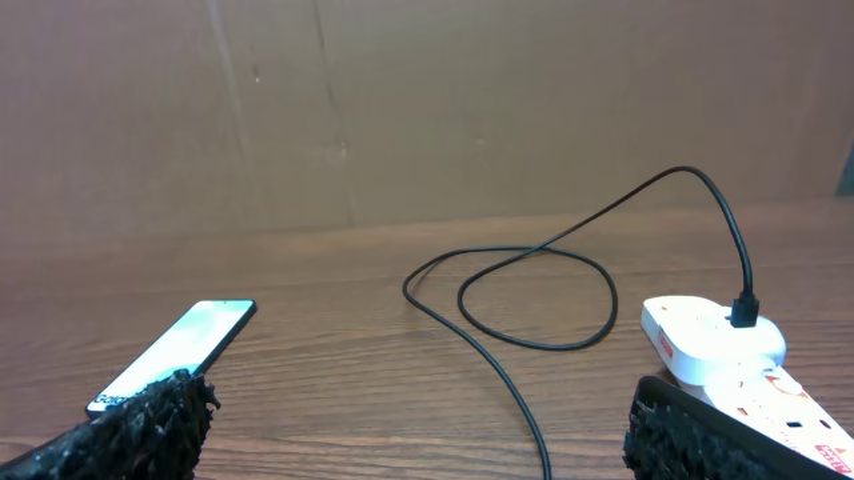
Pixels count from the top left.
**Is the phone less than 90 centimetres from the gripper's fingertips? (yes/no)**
yes

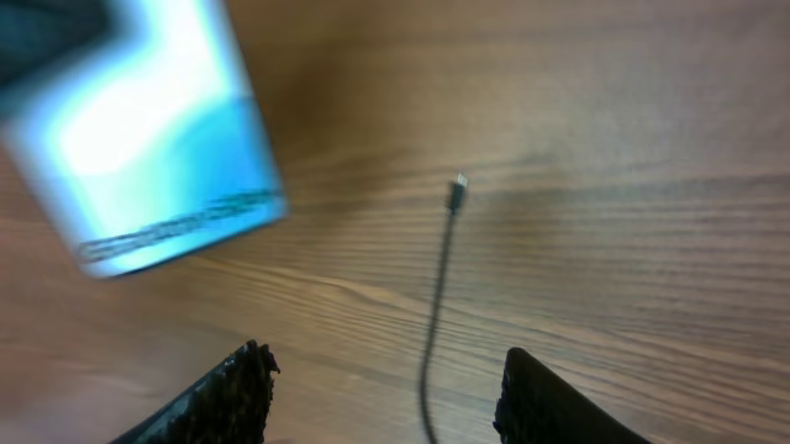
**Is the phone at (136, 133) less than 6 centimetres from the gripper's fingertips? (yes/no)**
no

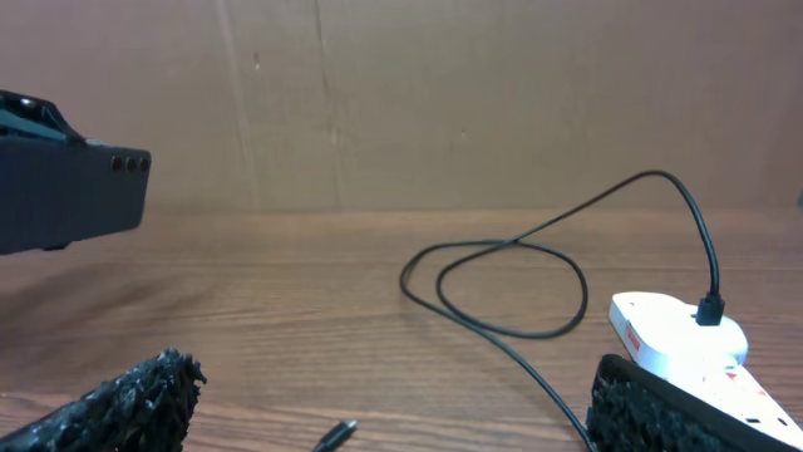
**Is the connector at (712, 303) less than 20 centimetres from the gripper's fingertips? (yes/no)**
no

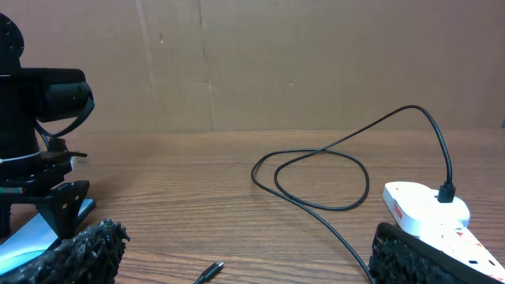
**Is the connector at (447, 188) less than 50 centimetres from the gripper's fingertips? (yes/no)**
yes

